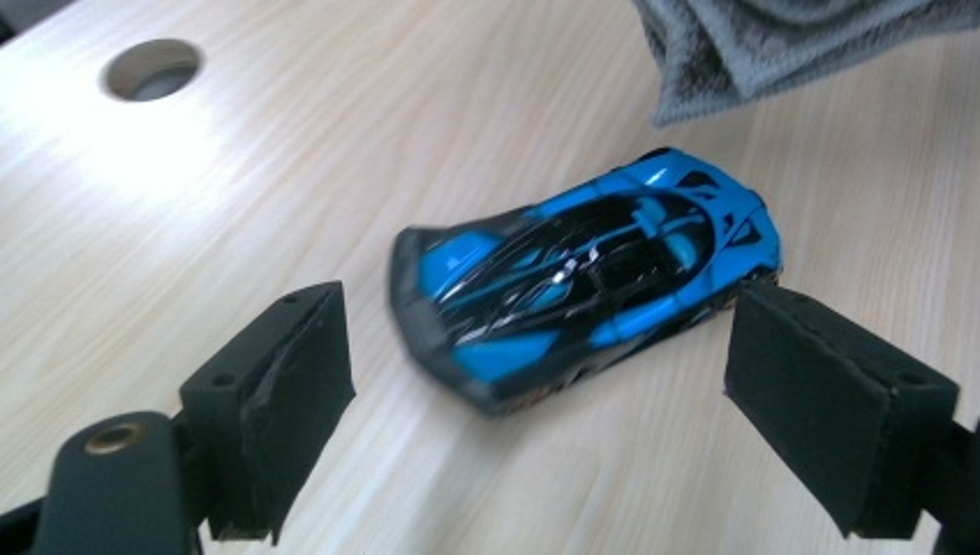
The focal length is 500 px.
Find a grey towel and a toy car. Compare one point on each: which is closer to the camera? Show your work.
Grey towel: at (740, 49), depth: about 12.5 cm
Toy car: at (539, 290), depth: about 16.6 cm
Depths: 12.5 < 16.6
Closer to the camera: grey towel
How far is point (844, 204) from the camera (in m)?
0.222
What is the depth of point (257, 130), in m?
0.241
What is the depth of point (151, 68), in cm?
27.6
